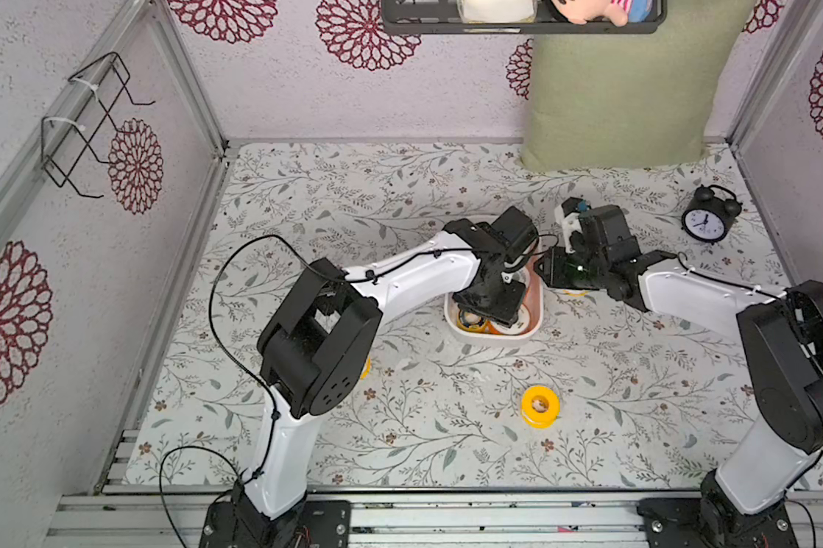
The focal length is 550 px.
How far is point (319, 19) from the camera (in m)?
1.053
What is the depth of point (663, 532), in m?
0.750
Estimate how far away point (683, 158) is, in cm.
119.4
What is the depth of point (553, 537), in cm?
75.8
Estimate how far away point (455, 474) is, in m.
0.804
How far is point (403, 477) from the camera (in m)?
0.806
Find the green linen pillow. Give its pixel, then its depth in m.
(594, 99), 1.035 m
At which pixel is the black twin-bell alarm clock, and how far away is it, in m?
(707, 216), 1.033 m
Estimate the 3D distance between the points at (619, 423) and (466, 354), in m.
0.261
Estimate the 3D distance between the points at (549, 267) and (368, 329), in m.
0.412
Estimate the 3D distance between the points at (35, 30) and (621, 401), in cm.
100.6
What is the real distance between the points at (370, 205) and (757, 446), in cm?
77.6
